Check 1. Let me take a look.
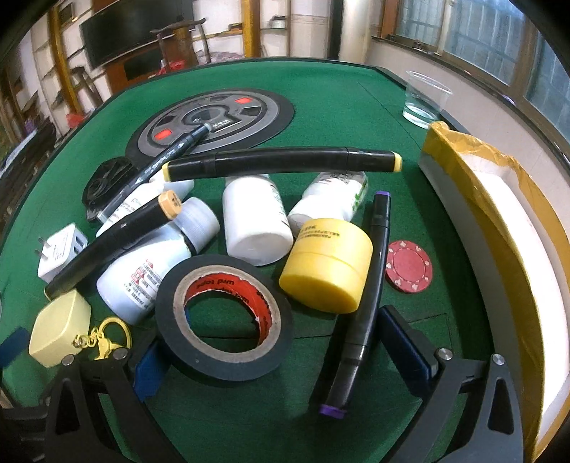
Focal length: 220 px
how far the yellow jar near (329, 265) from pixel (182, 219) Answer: approximately 8.4 cm
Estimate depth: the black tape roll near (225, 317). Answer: approximately 11.2 cm
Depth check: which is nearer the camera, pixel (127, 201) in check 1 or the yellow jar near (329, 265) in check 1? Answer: the yellow jar near (329, 265) in check 1
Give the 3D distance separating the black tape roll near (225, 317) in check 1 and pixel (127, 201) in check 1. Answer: approximately 10.0 cm
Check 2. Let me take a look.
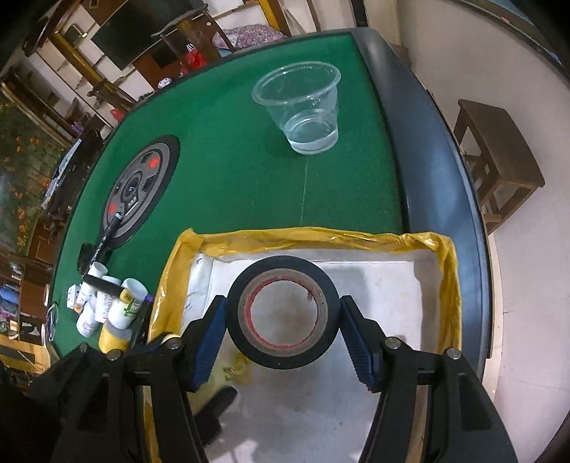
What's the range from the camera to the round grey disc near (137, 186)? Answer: approximately 30.5 cm
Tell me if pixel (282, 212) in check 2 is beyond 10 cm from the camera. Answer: yep
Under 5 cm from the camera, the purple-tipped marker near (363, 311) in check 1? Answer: nope
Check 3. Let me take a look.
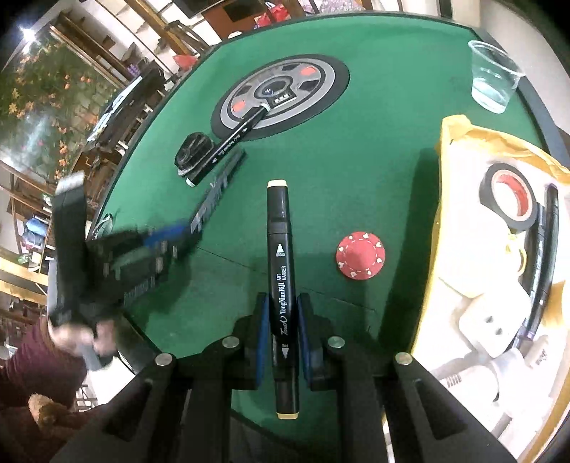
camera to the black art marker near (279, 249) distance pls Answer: approximately 12.1 cm
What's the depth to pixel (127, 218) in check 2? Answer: approximately 28.1 cm
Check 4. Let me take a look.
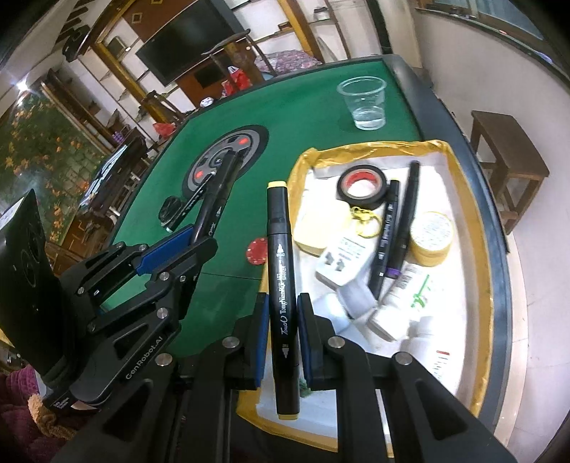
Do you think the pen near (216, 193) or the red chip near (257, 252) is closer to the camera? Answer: the pen
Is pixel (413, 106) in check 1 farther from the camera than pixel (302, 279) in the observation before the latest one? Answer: yep
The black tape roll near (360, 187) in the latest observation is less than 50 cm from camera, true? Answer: yep
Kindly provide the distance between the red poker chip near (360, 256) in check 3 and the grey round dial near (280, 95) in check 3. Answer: approximately 25.2 cm
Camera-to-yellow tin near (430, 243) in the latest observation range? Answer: approximately 15.2 cm
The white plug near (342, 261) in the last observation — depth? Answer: approximately 19.0 cm
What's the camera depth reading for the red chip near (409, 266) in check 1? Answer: approximately 12.7 cm
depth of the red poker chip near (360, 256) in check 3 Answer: approximately 16.1 cm
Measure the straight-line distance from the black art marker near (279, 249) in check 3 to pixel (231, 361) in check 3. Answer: approximately 6.6 cm
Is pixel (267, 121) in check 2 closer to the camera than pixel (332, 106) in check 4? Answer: yep
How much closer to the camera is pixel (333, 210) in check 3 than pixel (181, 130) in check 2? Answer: 14.5 cm
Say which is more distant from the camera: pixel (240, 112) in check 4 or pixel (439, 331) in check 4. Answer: pixel (240, 112) in check 4
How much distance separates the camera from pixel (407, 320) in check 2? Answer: approximately 11.6 cm
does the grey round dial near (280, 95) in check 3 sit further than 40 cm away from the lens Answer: nope
